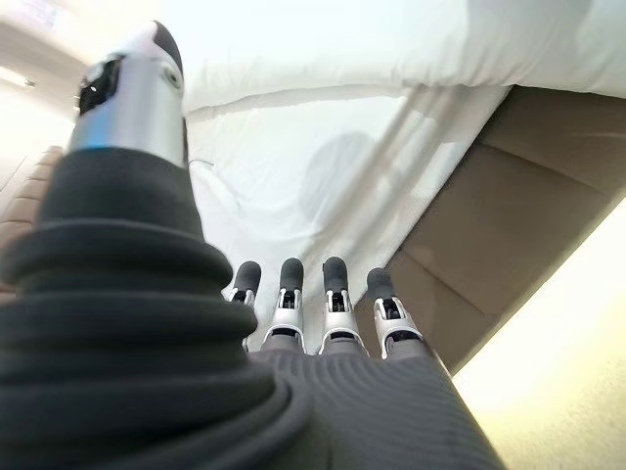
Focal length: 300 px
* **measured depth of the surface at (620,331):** 45.2 cm
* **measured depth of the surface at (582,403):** 45.1 cm
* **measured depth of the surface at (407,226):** 49.9 cm
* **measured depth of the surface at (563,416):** 46.0 cm
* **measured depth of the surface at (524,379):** 50.8 cm
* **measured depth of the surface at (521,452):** 47.7 cm
